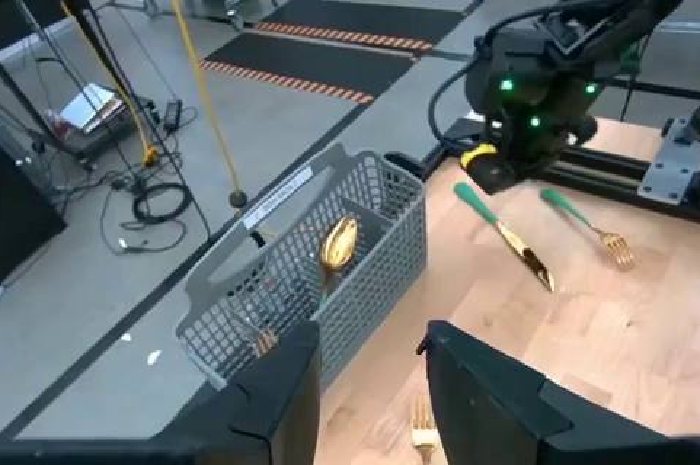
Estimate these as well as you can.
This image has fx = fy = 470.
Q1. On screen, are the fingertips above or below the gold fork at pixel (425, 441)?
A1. above

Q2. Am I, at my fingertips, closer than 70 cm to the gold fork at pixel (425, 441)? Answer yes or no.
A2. yes

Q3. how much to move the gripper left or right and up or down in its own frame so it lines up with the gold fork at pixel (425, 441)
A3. 8.7 cm to the right, 28.2 cm down

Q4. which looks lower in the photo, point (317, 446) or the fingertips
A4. point (317, 446)

